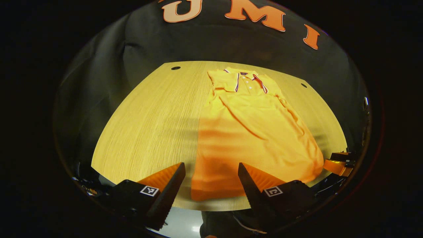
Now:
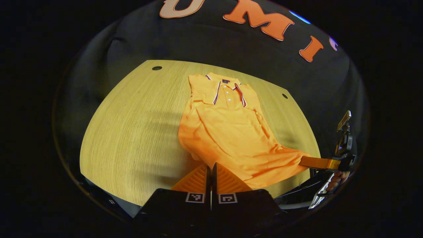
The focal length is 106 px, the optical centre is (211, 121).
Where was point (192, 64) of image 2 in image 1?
[209, 63]
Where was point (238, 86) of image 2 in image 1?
[256, 76]
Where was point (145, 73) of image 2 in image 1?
[166, 73]
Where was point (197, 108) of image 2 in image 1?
[220, 95]
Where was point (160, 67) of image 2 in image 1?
[179, 67]
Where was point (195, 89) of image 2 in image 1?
[215, 79]
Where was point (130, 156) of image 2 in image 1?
[149, 142]
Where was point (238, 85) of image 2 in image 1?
[257, 75]
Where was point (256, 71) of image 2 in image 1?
[271, 63]
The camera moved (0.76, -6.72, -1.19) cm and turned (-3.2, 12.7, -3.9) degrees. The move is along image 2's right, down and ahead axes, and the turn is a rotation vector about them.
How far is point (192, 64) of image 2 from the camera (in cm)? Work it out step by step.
In image 1: (209, 63)
Lens distortion: too large to triangulate
Depth ≈ 55.5 cm
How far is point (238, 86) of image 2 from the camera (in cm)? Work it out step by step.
In image 1: (256, 76)
Lens distortion: too large to triangulate
Depth ≈ 48.1 cm
